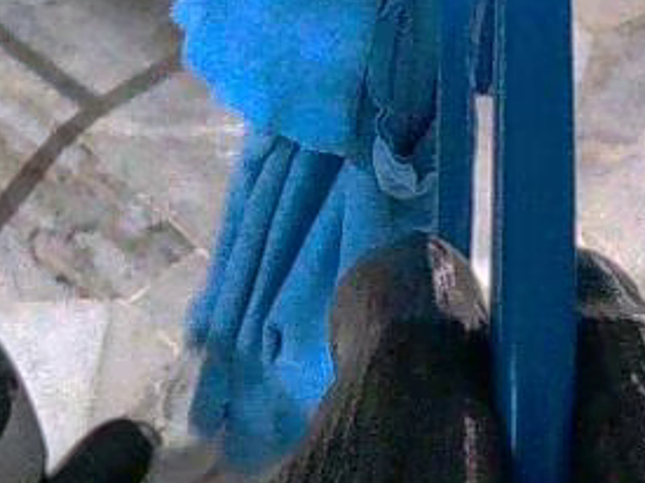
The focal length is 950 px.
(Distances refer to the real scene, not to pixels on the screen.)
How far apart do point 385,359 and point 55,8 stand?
1082mm

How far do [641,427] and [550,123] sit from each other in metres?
0.023

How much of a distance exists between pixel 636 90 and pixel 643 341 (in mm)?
1022

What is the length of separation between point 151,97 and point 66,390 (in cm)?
32.1

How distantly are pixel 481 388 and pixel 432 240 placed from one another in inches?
0.72

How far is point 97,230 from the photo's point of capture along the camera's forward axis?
96.0cm

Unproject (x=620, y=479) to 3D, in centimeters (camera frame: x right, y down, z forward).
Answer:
(1.9, 1.5, 5.8)

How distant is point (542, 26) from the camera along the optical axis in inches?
2.81

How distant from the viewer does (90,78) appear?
103.7cm

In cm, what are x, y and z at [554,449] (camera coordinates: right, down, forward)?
(1.6, 1.4, 6.3)

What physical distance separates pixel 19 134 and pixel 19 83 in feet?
0.205

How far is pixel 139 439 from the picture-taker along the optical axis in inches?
33.27

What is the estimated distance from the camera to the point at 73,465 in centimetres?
81.2

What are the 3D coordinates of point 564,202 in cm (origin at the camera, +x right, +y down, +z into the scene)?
(1.8, -0.3, 6.8)

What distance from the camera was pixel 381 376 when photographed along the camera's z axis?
65 mm

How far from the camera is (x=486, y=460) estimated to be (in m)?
0.060

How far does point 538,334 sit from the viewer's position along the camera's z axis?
0.065 m

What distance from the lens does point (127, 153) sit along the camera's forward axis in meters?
0.995
